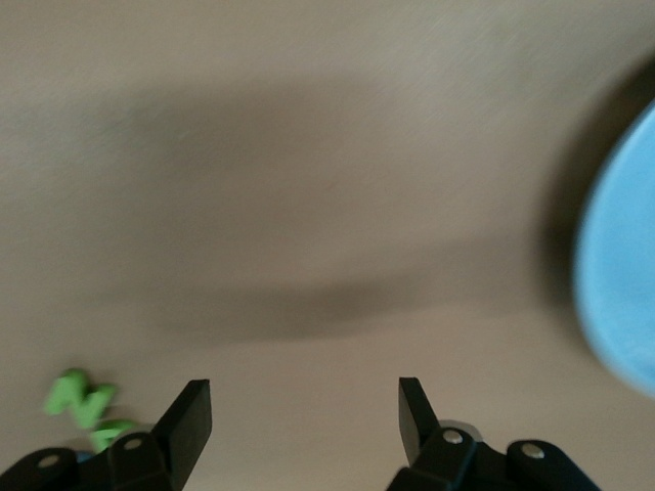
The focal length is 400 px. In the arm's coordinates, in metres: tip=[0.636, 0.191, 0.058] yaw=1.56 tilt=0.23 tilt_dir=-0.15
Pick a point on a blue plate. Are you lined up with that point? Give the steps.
Blue plate: at (615, 251)
Going straight down, the gripper lands at: (312, 318)
Offset right in the picture ≈ 0.149 m
Offset up in the picture ≈ 0.043 m
Picture right, in the arm's axes = (cos(yaw), sin(yaw)) = (cos(1.56), sin(1.56)) = (0.011, 1.000)
Picture up, in the arm's axes = (-sin(yaw), cos(yaw)) = (-1.000, 0.011)
Move = offset right * picture right + offset up * picture up = 0.149 * (0.011, 1.000) + 0.043 * (-1.000, 0.011) = (-0.041, 0.149) m
New position = tip + move = (0.636, 0.191) + (-0.041, 0.149) = (0.595, 0.340) m
Length of the move = sqrt((-0.041)^2 + 0.149^2) = 0.155 m
Lined up (within 0.02 m)? 0.155 >= 0.02, so no
